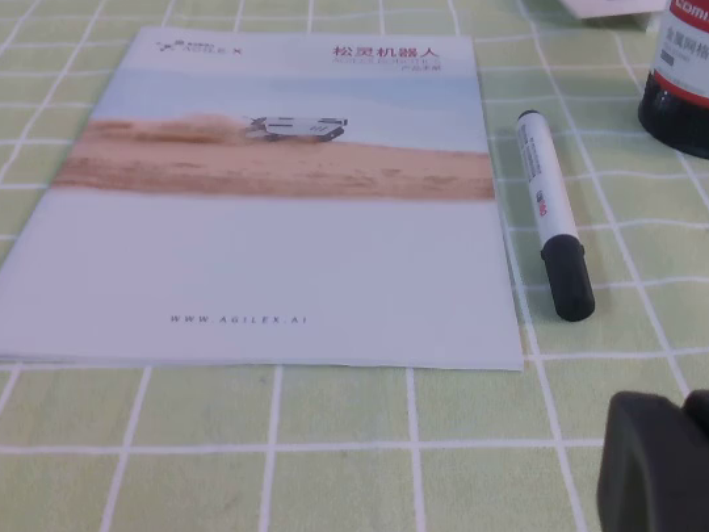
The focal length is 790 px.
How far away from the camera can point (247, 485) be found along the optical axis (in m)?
0.254

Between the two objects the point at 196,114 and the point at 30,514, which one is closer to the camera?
the point at 30,514

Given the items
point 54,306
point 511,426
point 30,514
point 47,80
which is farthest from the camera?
point 47,80

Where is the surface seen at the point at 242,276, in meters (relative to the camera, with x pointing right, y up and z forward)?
(-0.047, -0.004, 0.331)

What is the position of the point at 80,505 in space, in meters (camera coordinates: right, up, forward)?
(-0.085, -0.075, 0.250)

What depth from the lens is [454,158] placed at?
0.400 m

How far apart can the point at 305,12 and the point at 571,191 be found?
0.839 feet

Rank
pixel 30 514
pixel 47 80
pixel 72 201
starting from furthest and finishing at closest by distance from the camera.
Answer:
pixel 47 80 → pixel 72 201 → pixel 30 514

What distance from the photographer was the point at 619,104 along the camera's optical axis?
43.9cm

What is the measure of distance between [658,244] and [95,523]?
249 mm

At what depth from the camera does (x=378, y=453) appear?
0.262m

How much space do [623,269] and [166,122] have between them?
0.810 ft

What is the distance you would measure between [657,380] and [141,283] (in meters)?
0.204

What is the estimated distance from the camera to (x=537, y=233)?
13.85 inches

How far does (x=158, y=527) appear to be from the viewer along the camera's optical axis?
243 millimetres

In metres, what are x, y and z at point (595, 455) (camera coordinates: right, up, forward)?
(0.079, -0.062, 0.260)

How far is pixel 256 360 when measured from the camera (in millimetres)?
296

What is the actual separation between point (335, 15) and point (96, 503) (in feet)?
1.262

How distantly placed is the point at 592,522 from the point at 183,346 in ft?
0.515

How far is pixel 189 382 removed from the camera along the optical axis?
288mm

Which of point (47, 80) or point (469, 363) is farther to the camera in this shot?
point (47, 80)

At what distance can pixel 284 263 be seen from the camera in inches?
13.30

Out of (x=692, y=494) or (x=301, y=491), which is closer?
(x=692, y=494)
